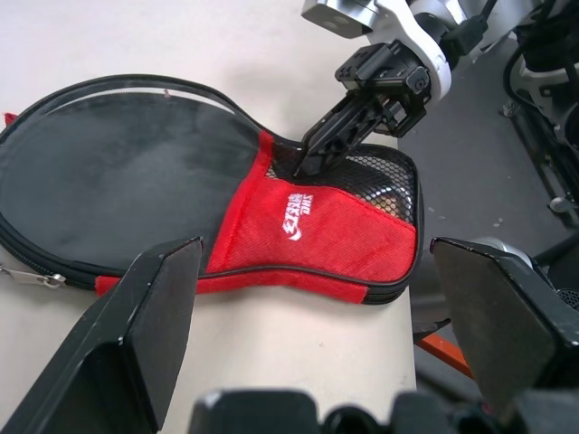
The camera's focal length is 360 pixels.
1. what depth is the surface at (321, 228) at
Answer in inches.
8.7 inches.
2. Is the surface at (391, 44) more in the foreground than the surface at (544, 372)?
Nope.
3. which one closer to camera, the surface at (18, 283) or the surface at (395, 70)?
The surface at (18, 283).
4. Find the depth of the surface at (20, 336). Answer in inches.
6.5 inches.
